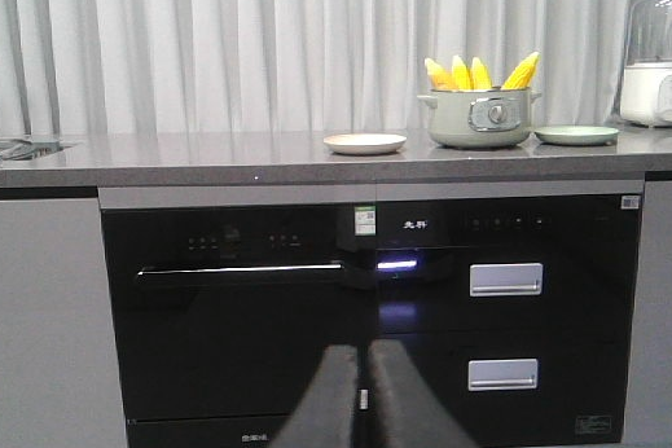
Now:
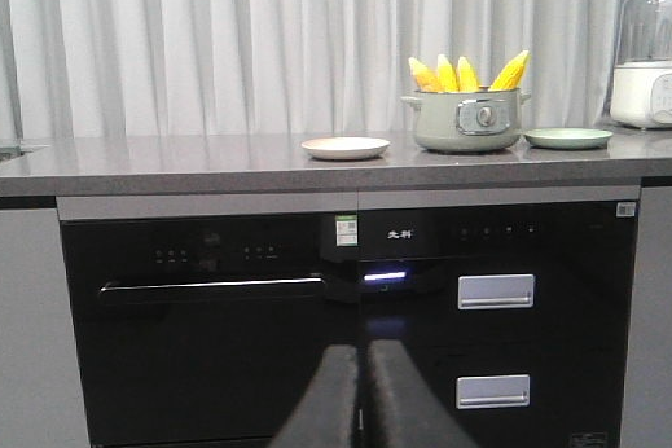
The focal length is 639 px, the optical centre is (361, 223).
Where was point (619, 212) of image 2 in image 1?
[624, 205]
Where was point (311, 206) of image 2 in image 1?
[331, 197]
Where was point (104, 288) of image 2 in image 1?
[140, 272]
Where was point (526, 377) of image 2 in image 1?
[534, 361]
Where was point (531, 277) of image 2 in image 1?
[539, 266]
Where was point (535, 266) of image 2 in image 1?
[543, 255]
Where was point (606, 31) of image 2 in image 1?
[616, 33]
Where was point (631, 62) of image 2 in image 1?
[640, 63]
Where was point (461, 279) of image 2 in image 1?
[473, 267]
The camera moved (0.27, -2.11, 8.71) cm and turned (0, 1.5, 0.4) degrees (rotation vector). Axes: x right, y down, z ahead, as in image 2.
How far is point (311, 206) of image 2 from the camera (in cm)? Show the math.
Same point in image 1: (331, 197)
Lens distortion: small
With the camera's turn undone = (331, 197) rotated by (0, -1.5, -0.4) degrees = (314, 197)
Disparity in y = 197 − 206 = -9 px, too small to triangulate
Depth by eye ≈ 128.9 cm
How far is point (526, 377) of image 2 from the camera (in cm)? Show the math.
Same point in image 1: (534, 361)
Lens distortion: small
With the camera's turn undone = (534, 361) rotated by (0, -1.5, -0.4) degrees = (517, 359)
Disparity in y = 359 − 377 = -18 px
Pixels from centre = 359 − 223 = 136 px
Depth = (focal length × move down − pixels from centre × move ahead) ÷ disparity = (639 × (-2.11) − 136 × 8.71) ÷ (-18) = (-1348.29 − 1184.56) ÷ (-18) = -2532.85 ÷ (-18) = 140.7 cm
